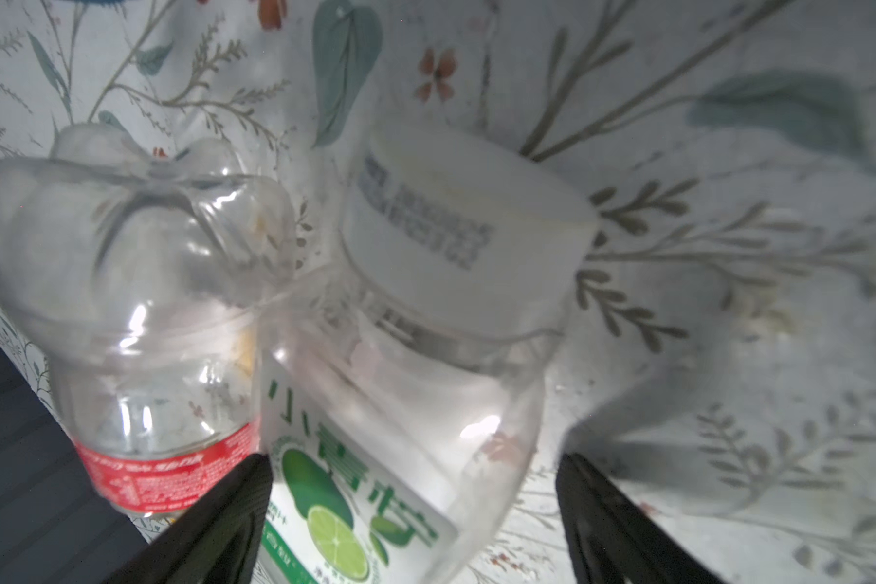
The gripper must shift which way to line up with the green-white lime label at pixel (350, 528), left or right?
left
